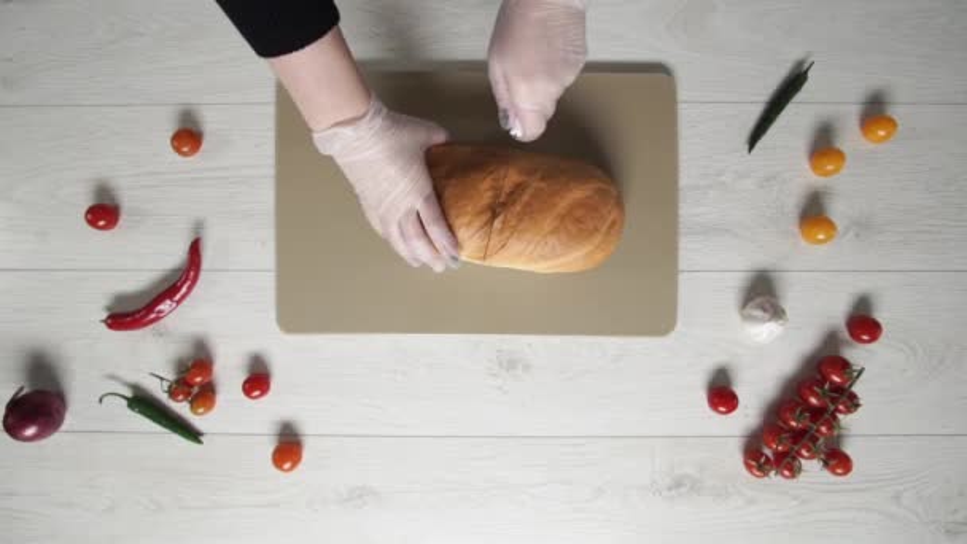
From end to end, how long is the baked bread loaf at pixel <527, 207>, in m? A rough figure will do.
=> ~0.18 m
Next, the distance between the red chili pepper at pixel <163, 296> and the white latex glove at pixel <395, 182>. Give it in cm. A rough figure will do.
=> ~28 cm
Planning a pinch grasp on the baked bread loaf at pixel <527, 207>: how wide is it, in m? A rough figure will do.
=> ~0.11 m
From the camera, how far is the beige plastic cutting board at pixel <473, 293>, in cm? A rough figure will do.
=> ~75 cm
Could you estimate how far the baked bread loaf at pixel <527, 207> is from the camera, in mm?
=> ~666 mm
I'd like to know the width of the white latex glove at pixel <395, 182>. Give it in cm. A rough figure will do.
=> ~10 cm
